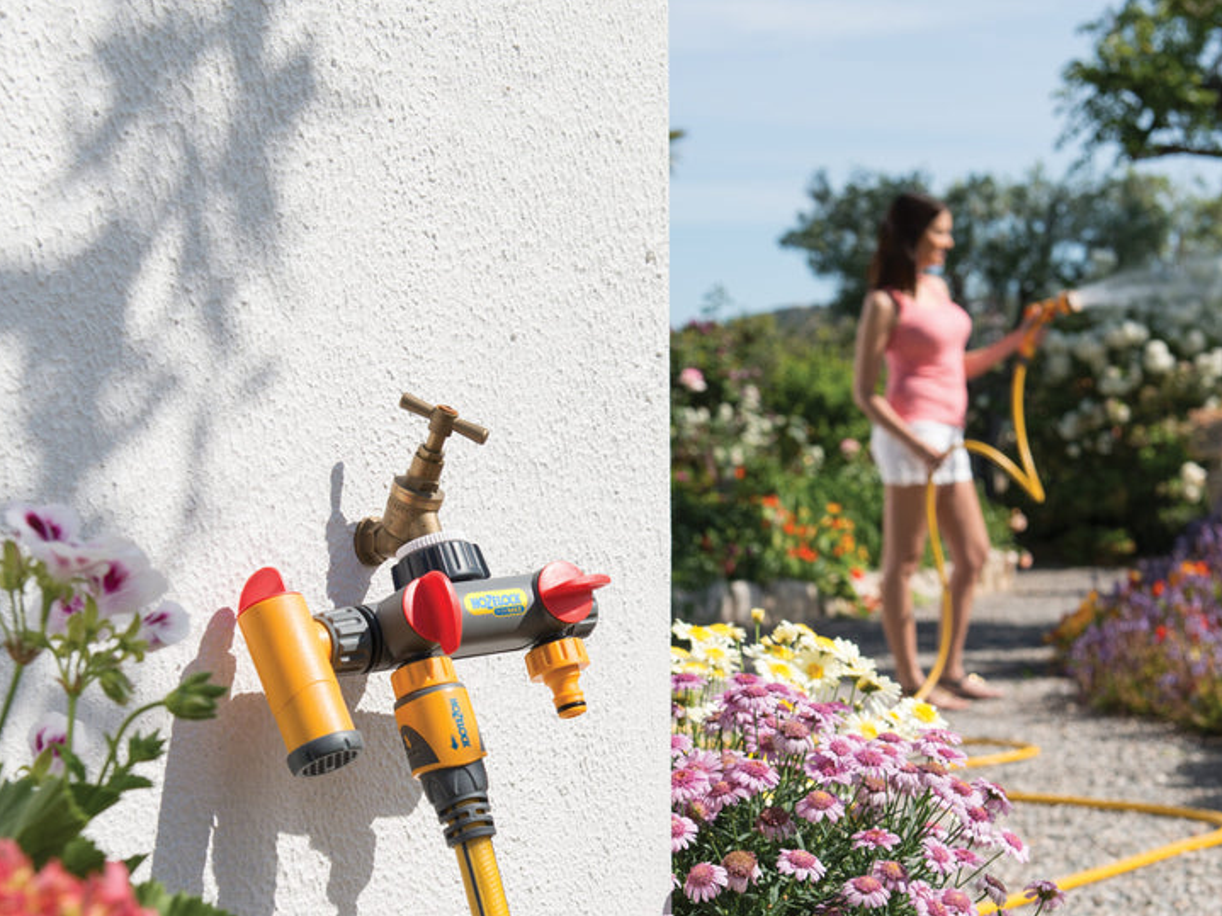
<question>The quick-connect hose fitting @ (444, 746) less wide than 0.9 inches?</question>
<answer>nope</answer>
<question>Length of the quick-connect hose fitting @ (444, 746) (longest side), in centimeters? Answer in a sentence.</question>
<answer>The maximum extent of the quick-connect hose fitting @ (444, 746) is roughly 8.2 centimeters.</answer>
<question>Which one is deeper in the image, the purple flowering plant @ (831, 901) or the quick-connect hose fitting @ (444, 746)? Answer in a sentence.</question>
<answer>Of the quick-connect hose fitting @ (444, 746) and the purple flowering plant @ (831, 901), the one sitting further away is the purple flowering plant.</answer>
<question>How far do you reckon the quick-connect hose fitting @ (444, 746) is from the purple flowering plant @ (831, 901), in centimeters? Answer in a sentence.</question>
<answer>The quick-connect hose fitting @ (444, 746) and the purple flowering plant @ (831, 901) sit about 38.4 centimeters from each other.</answer>
